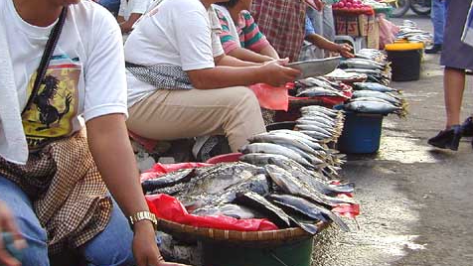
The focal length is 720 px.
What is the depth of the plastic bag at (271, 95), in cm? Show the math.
Endpoints: (250, 87), (288, 91)
Physical span ≈ 25.9 cm
Apparent span = √((288 − 250)² + (91 − 87)²) = 38 px
Distance = focal length × physical span / apparent span = 720 × 25.9 / 38 = 490.7 cm
